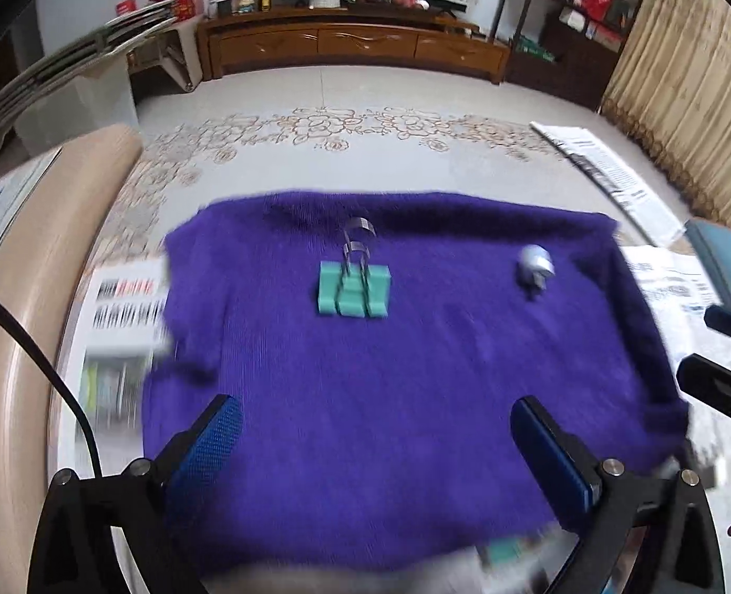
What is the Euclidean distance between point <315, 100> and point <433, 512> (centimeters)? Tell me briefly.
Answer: As the crow flies, point <315, 100> to point <433, 512> is 147.0 centimeters.
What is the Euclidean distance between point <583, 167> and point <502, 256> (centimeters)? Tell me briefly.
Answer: As the crow flies, point <583, 167> to point <502, 256> is 26.1 centimeters.
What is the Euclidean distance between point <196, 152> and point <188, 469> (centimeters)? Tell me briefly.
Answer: As the crow flies, point <196, 152> to point <188, 469> is 32.3 centimeters.
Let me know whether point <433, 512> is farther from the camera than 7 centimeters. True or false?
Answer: True.
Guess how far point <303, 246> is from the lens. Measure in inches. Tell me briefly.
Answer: The camera sees point <303, 246> at a depth of 8.3 inches.
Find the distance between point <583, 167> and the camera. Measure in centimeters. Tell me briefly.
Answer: The camera sees point <583, 167> at a depth of 33.7 centimeters.
